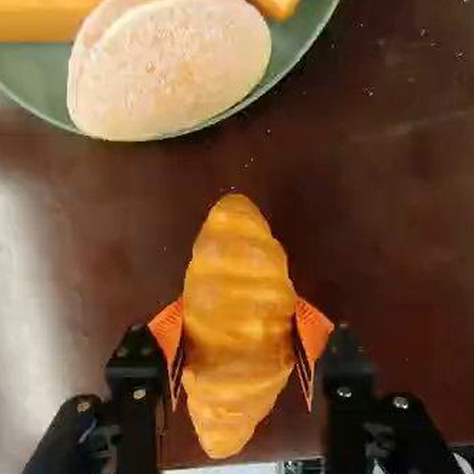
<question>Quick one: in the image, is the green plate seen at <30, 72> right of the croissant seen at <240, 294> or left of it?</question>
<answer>Left</answer>
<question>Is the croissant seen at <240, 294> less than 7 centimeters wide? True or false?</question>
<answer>True</answer>
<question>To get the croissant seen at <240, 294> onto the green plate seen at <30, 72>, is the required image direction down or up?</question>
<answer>Up</answer>
